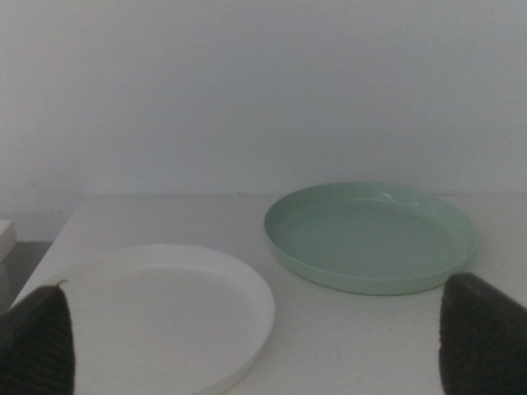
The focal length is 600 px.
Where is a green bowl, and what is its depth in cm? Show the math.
Location: (371, 239)
Endpoints: (269, 239), (476, 239)
Size in pixels = 476 - 269 = 207 px
Actual size ≈ 19.0 cm
Distance from the camera = focal length · actual size / size in pixels = 600 · 19.0 / 207 = 55.1 cm
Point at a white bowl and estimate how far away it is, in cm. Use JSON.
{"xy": [155, 322], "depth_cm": 47.0}
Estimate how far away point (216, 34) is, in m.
0.61
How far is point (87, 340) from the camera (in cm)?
45.1
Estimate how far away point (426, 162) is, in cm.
65.3
